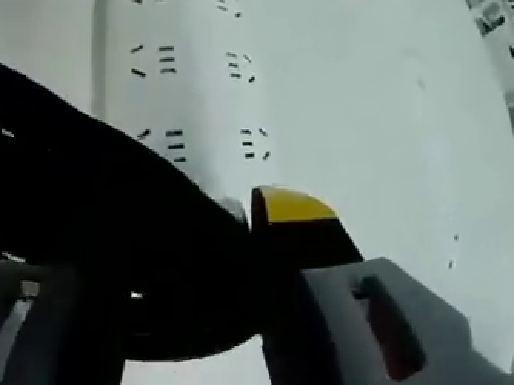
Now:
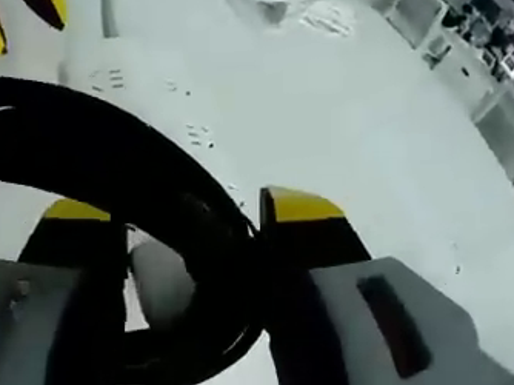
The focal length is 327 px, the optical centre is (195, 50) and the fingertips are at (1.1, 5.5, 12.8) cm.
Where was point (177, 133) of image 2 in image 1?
[217, 61]
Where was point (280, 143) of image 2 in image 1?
[322, 88]
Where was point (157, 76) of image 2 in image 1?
out of view
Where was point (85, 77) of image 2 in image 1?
out of view
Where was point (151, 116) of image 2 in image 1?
[193, 37]
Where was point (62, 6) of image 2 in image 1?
out of view
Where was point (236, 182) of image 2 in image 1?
[266, 127]
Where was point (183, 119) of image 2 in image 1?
[227, 45]
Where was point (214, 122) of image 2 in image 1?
[259, 54]
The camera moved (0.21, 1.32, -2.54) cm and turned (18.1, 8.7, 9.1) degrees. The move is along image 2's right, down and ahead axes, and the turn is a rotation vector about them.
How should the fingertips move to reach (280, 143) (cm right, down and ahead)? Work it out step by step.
Same point in image 1: (322, 88)
Lens distortion: too large to triangulate
Depth by eye ≈ 27.5 cm
Right of the camera ≈ 7.6 cm
Down from the camera ≈ 8.3 cm
From the fingertips = (right, down, depth) − fingertips = (7.6, 8.3, 27.5) − (1.1, 5.5, 12.8) = (6.5, 2.8, 14.7) cm
Between the fingers? no
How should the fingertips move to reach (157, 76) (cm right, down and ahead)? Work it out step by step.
Same point in image 1: out of view, so can't triangulate
Depth by eye ≈ 25.0 cm
Right of the camera = (x − centre x) × depth ÷ focal length = (157 − 195) × 25.0 ÷ 327 = -2.9 cm
Down from the camera = (y − centre y) × depth ÷ focal length = (76 − 50) × 25.0 ÷ 327 = 2.0 cm
From the fingertips = (right, down, depth) − fingertips = (-2.9, 2.0, 25.0) − (1.1, 5.5, 12.8) = (-4.0, -3.5, 12.2) cm
Between the fingers? no
